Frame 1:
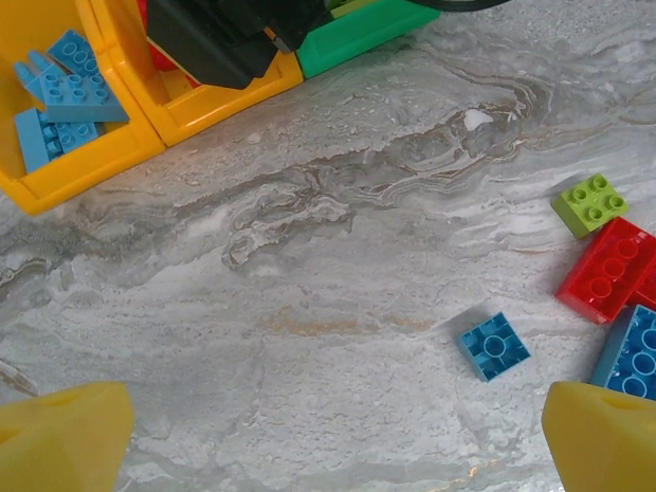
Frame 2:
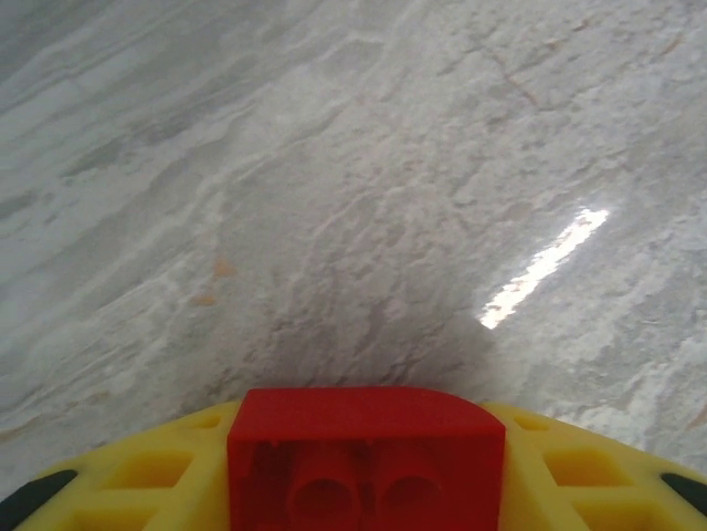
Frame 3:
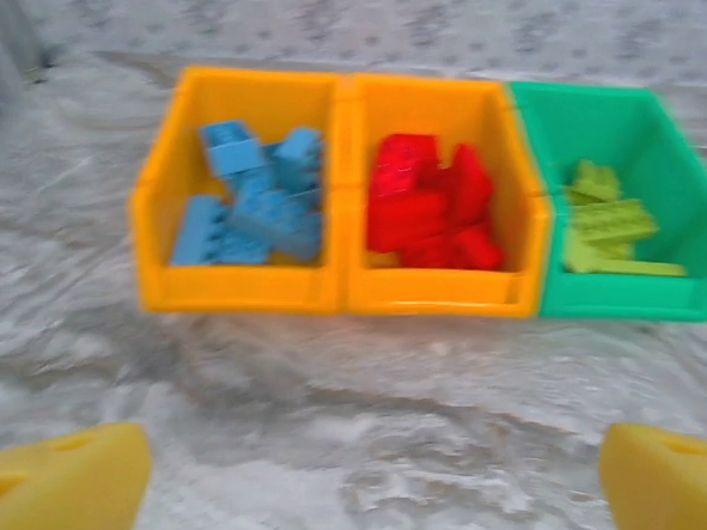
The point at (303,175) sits 0.340 m from the camera.
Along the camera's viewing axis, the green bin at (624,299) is 0.289 m out.
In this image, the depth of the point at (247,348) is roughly 0.301 m.
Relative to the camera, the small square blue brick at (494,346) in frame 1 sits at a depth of 0.257 m.
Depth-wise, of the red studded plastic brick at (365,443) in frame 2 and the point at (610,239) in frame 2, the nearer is the red studded plastic brick at (365,443) in frame 2.
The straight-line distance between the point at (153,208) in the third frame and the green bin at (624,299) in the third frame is 0.293 m.
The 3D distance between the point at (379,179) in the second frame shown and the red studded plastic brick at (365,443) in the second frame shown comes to 0.052 m.
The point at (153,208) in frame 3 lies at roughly 0.279 m from the camera.
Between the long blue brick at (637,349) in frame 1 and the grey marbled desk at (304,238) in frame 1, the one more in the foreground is the long blue brick.
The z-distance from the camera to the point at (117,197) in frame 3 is 0.375 m.
